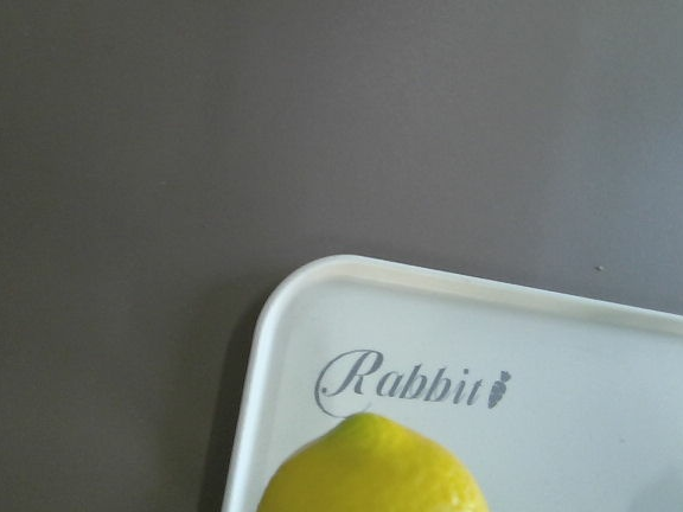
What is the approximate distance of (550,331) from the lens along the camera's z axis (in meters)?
0.254

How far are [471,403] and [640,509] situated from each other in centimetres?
11.0

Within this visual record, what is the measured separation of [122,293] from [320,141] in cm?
9.5

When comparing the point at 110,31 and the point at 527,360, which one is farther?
the point at 527,360

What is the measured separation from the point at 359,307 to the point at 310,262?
28mm

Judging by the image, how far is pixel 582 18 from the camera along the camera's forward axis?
0.270m

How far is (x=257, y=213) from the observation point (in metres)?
0.213

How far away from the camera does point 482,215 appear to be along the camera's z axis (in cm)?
24.6

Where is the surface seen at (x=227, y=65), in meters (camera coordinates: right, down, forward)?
(-0.044, -0.073, 0.211)

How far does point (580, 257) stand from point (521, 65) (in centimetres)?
9.4

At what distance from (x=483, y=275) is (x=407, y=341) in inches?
1.85

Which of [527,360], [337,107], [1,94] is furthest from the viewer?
[527,360]

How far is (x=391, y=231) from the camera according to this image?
0.759 ft

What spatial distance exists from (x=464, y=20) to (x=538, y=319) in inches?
5.46

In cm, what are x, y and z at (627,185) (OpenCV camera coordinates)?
(14.2, -3.5, 27.5)

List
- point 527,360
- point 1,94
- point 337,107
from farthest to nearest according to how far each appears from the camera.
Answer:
point 527,360, point 337,107, point 1,94

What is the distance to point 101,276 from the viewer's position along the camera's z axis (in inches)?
7.62

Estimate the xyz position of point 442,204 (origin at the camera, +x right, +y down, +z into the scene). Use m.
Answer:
(0.044, -0.022, 0.240)

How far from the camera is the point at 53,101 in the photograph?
0.626 feet

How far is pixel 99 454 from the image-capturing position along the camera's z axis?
191 mm

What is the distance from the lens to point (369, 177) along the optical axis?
0.229 m

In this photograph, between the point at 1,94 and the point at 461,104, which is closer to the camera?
the point at 1,94

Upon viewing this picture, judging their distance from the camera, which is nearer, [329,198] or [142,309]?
[142,309]
